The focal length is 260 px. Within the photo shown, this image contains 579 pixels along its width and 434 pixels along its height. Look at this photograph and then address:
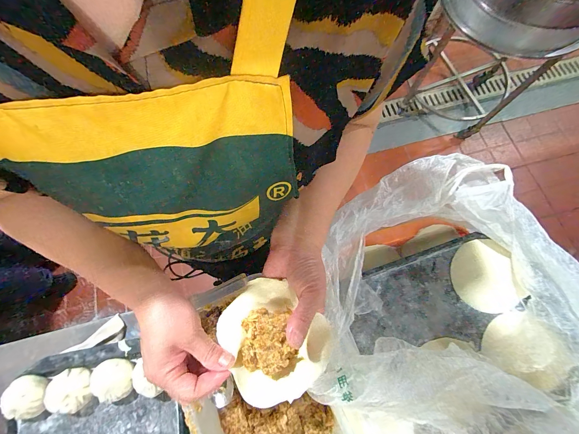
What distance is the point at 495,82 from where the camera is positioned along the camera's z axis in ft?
4.987

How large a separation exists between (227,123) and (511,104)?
1777mm

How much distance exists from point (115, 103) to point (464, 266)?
1.963 feet

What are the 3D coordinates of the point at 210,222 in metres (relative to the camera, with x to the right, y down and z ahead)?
(-0.084, 0.006, 0.273)

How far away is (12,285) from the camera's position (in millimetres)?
1034

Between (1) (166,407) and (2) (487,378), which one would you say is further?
(1) (166,407)

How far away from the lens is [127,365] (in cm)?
46.0

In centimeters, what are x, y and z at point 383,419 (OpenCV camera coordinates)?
(13.4, 28.9, 36.7)

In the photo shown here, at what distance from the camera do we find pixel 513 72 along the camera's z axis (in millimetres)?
1396

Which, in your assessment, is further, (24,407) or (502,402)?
(24,407)

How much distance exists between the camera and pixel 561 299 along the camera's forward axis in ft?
1.240

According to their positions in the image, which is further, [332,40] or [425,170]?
[425,170]

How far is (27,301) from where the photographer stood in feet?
3.488

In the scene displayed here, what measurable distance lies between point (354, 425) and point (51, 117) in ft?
1.678

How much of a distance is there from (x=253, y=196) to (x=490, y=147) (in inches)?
71.09

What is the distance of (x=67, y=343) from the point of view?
50.9cm

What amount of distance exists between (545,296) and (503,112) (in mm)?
1437

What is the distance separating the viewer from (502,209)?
0.405 m

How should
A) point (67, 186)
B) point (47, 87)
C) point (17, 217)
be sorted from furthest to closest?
point (17, 217)
point (67, 186)
point (47, 87)

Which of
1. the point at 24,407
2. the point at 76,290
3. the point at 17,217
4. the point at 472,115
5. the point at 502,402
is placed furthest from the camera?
the point at 472,115

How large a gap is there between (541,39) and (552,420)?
1228 mm

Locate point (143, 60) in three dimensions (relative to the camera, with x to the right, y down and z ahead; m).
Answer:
(-0.088, -0.094, 0.155)

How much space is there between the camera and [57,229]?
0.874ft
